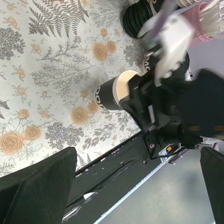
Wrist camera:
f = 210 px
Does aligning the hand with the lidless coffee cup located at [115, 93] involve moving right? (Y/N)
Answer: N
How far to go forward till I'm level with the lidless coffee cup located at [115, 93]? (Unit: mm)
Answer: about 235mm
